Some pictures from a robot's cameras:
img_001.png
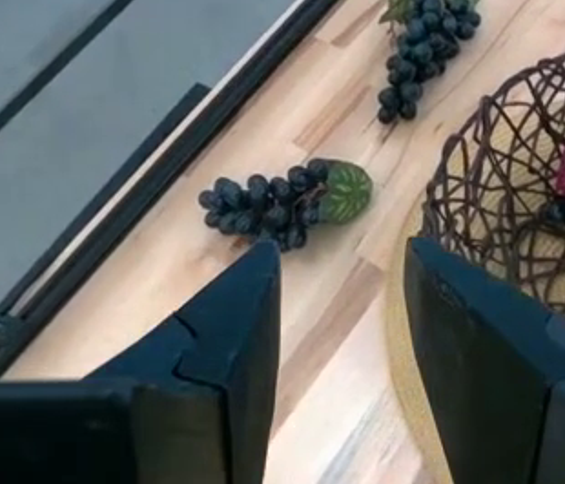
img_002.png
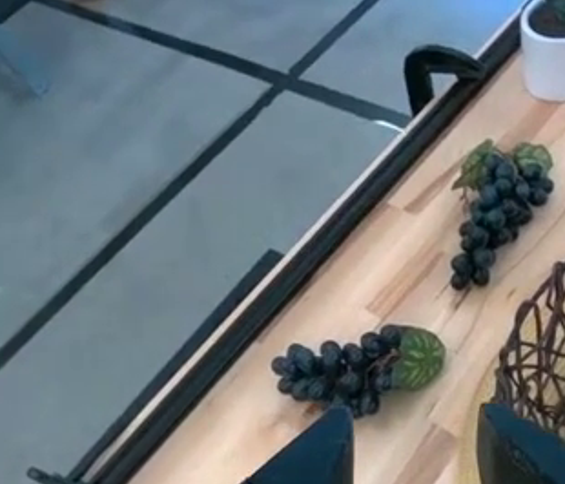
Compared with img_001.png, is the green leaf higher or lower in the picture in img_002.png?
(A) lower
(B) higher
(A) lower
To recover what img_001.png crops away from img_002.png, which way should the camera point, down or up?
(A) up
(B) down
(A) up
